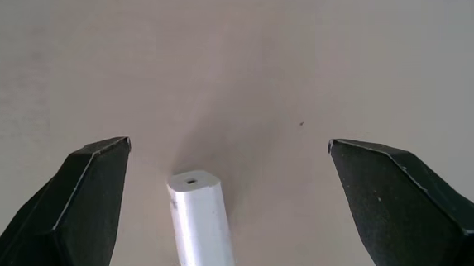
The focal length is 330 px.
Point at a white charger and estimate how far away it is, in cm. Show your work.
Pixel: (200, 224)
Opposite edges: (175, 232), (228, 223)
Size in the image = √((228 − 175)² + (232 − 223)²) = 54 px
True size ≈ 2.9 cm
Depth = focal length × true size / size in the image = 330 × 2.9 / 54 = 17.7 cm
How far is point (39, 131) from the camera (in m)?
0.166
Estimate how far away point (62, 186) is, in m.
0.066
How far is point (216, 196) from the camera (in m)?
0.166
